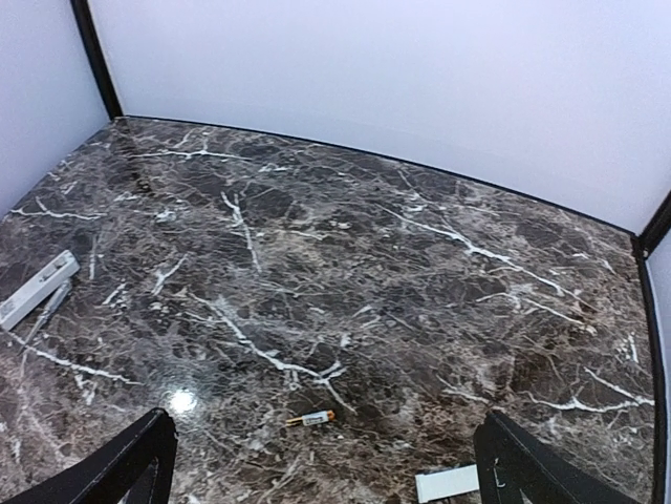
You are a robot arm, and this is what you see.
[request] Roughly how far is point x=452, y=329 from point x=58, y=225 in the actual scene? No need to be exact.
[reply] 62 cm
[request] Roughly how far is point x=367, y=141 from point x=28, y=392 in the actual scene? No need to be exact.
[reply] 63 cm
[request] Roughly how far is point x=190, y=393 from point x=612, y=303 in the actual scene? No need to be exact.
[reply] 52 cm
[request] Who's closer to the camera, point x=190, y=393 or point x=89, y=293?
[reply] point x=190, y=393
